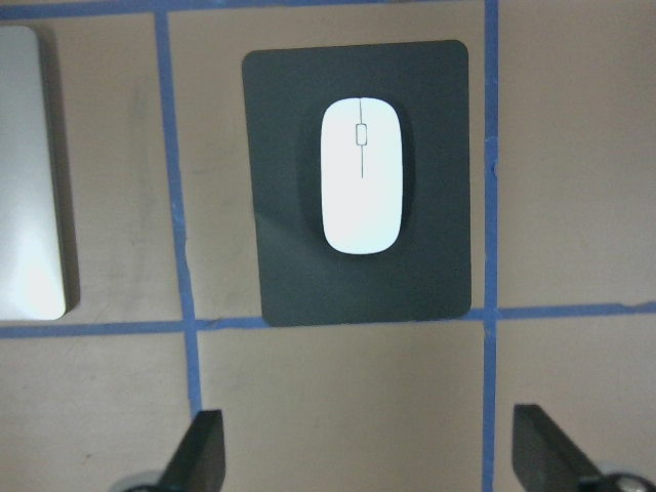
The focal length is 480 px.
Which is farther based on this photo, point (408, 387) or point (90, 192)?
point (408, 387)

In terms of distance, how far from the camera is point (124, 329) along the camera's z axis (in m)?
0.376

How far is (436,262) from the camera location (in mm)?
370

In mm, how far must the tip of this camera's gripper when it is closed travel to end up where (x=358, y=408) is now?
241

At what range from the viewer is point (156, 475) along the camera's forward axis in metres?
0.396

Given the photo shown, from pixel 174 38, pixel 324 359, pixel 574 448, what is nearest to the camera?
pixel 574 448

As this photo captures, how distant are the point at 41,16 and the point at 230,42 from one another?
0.446ft

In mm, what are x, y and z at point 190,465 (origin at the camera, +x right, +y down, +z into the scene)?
(-33, 52, 113)

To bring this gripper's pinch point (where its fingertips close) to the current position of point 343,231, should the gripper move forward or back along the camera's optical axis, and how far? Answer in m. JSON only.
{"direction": "forward", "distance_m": 0.185}

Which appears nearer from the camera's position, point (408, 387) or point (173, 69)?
point (173, 69)

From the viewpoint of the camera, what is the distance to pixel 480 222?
0.366m

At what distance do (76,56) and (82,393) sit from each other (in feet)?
0.851

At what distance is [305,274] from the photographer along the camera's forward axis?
0.370 m

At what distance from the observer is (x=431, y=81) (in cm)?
34.9

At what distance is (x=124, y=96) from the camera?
1.143 ft

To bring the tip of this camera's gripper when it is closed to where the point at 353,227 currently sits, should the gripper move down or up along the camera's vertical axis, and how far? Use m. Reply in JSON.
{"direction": "up", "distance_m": 0.071}

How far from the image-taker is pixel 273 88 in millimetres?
349

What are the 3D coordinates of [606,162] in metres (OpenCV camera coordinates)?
(0.209, -0.063, 0.360)

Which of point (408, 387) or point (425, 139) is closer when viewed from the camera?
point (425, 139)

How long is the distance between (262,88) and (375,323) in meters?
0.198

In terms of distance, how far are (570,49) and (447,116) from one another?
0.101m

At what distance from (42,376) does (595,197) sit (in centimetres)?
45.6

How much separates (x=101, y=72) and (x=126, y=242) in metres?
0.125

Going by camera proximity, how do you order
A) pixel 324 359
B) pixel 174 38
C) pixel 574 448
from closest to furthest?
pixel 574 448, pixel 174 38, pixel 324 359

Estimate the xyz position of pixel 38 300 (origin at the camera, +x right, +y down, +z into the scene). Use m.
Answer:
(-0.224, 0.042, 0.365)

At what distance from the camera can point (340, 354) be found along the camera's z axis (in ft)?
1.251

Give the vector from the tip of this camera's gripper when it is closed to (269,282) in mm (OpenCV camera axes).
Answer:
(-59, -29, 211)
